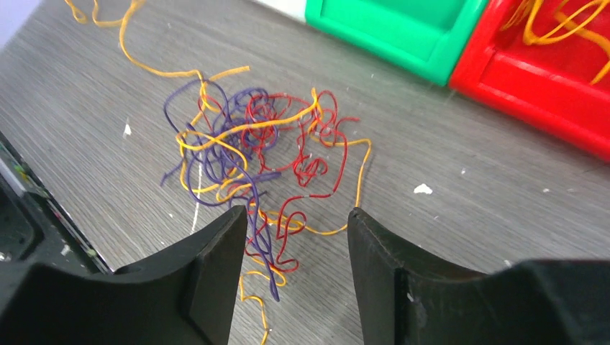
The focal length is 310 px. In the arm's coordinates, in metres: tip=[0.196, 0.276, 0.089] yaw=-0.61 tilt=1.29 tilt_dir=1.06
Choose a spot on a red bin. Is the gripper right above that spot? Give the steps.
Red bin: at (533, 75)
Where the gripper would land: (330, 241)
Gap right in the image ≈ 0.123 m
Gap up in the image ≈ 0.068 m
Image right, in the arm's axes = (cos(yaw), sin(yaw)) = (cos(-0.61), sin(-0.61)) = (0.820, -0.573)
Image up, in the arm's axes = (-sin(yaw), cos(yaw)) = (0.573, 0.820)
Move = gap right × image right + gap up × image up = 0.123 × (0.820, -0.573) + 0.068 × (0.573, 0.820) = (0.140, -0.015) m
New position = tip + move = (0.196, 0.276) + (0.140, -0.015) = (0.336, 0.261) m
Distance to move = √(0.140² + (-0.015)²) = 0.141 m
Lined up (within 0.02 m)? 0.141 ≥ 0.02, so no
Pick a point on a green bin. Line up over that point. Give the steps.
Green bin: at (403, 39)
Where the gripper would land: (330, 241)
Gap right in the image ≈ 0.063 m
Gap up in the image ≈ 0.115 m
Image right, in the arm's axes = (cos(yaw), sin(yaw)) = (cos(-0.61), sin(-0.61)) = (0.820, -0.573)
Image up, in the arm's axes = (-sin(yaw), cos(yaw)) = (0.573, 0.820)
Move = gap right × image right + gap up × image up = 0.063 × (0.820, -0.573) + 0.115 × (0.573, 0.820) = (0.118, 0.058) m
New position = tip + move = (0.196, 0.276) + (0.118, 0.058) = (0.314, 0.334) m
Distance to move = √(0.118² + 0.058²) = 0.131 m
Already lined up (within 0.02 m)? 0.131 ≥ 0.02, so no
